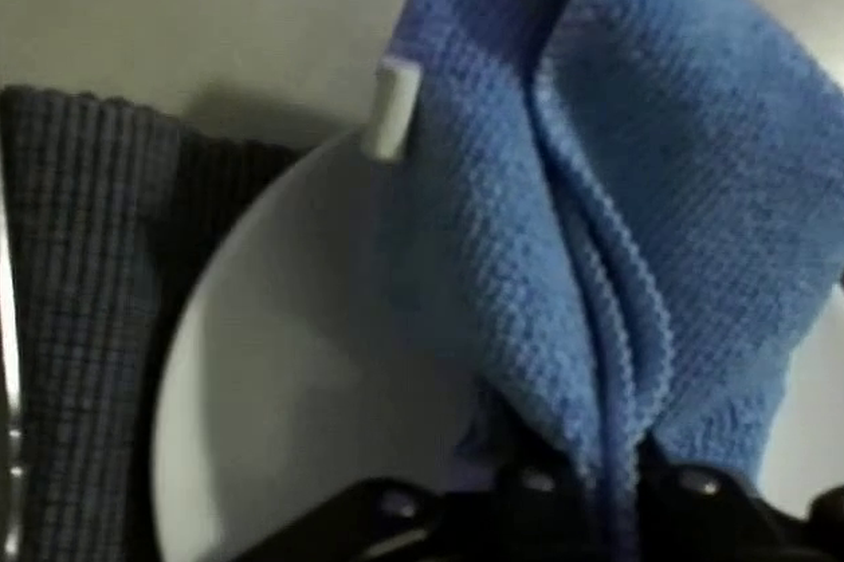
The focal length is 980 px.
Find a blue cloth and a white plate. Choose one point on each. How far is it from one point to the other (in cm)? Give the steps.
Blue cloth: at (639, 181), depth ~ 14.3 cm
White plate: at (305, 405), depth ~ 17.3 cm
Gap in the image plane ~ 6.2 cm
Depth gap = 17.3 - 14.3 = 3.0 cm
Total distance = sqrt(gap in the image plane**2 + depth gap**2) = sqrt(6.2**2 + 3.0**2) = 6.9 cm
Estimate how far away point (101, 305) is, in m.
0.174
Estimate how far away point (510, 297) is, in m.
0.133
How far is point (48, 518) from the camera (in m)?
0.169
